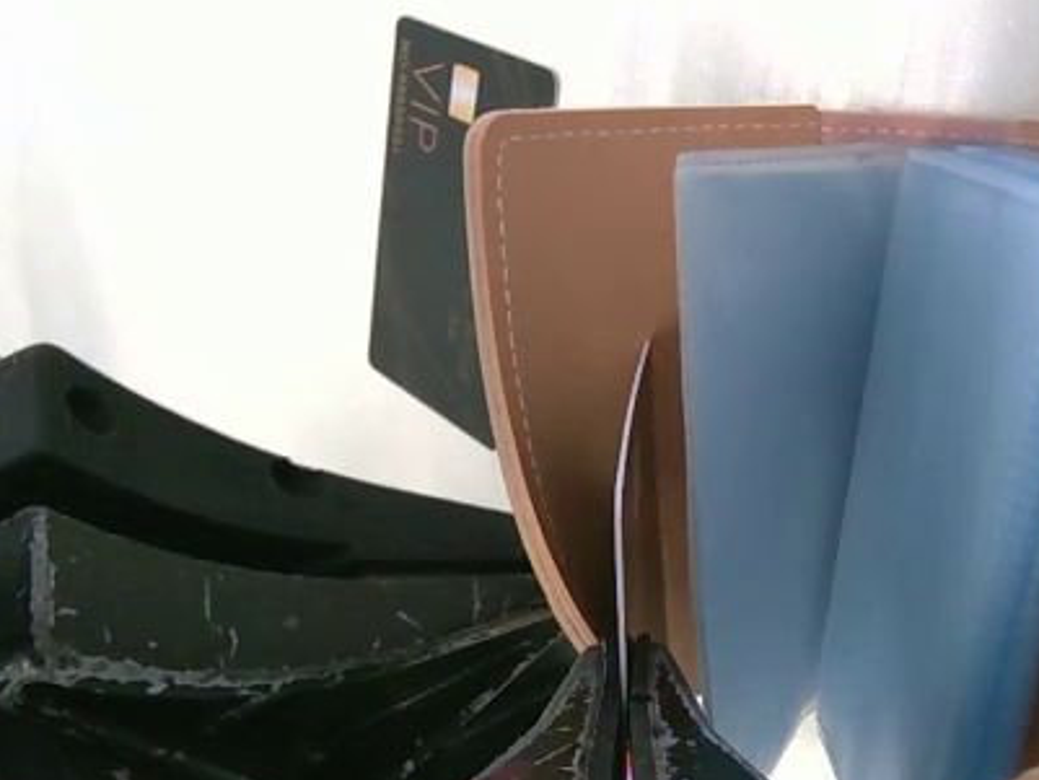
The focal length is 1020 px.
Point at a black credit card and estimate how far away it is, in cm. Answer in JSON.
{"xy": [452, 79], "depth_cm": 21.8}
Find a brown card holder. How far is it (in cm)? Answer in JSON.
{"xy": [579, 283], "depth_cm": 14.4}
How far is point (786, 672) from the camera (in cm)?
16.3
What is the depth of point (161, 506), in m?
0.14
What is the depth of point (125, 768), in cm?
12.9
